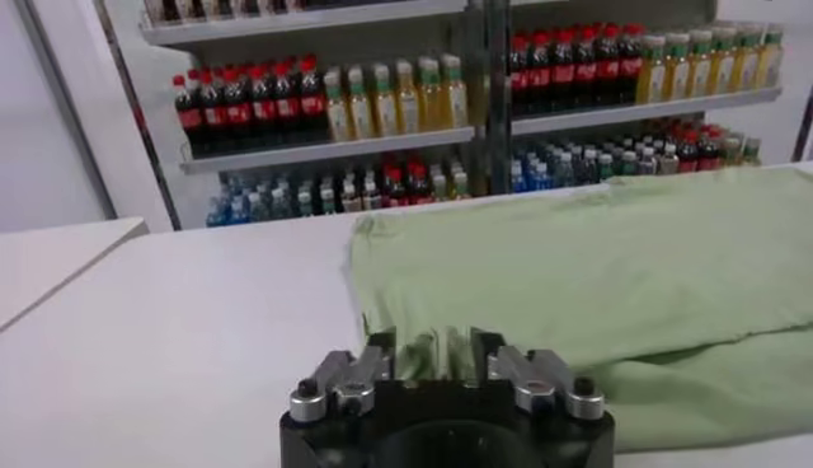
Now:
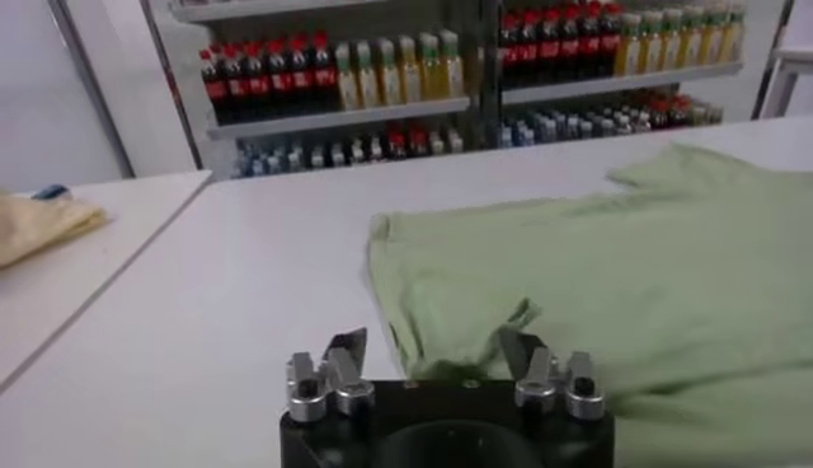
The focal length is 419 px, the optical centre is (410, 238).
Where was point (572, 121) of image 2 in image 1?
[589, 153]
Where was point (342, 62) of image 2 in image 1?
[331, 89]
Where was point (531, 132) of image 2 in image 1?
[544, 166]
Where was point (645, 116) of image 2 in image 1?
[672, 148]
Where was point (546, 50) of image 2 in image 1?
[560, 74]
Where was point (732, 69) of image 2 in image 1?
[769, 95]
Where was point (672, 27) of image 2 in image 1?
[700, 50]
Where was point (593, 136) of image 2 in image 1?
[613, 169]
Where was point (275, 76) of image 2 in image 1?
[256, 104]
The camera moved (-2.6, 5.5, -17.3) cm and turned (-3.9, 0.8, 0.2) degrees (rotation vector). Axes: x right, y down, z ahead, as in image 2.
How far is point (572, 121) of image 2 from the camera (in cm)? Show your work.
Same point in image 1: (589, 153)
Lens distortion: small
Without the rotation = (589, 153) rotated by (3.9, -0.8, -0.2) degrees = (585, 123)
Parallax in x = 585 - 572 = 13 px
Pixels from centre = 585 - 410 = 175 px
Depth = (focal length × move right - pixels from centre × move ahead) / parallax = (419 × (-2.6) - 175 × (-17.3)) / 13 = (-1089.4 - (-3027.5)) / 13 = 1938.1 / 13 = 149.1 cm
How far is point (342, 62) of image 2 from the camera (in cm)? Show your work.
Same point in image 1: (331, 89)
Lens distortion: small
Without the rotation = (331, 89) rotated by (3.9, -0.8, -0.2) degrees = (322, 56)
Parallax in x = 322 - 342 = -20 px
Pixels from centre = 322 - 410 = -88 px
Depth = (focal length × move right - pixels from centre × move ahead) / parallax = (419 × (-2.6) - (-88) × (-17.3)) / (-20) = (-1089.4 - 1522.4) / (-20) = -2611.8 / (-20) = 130.6 cm
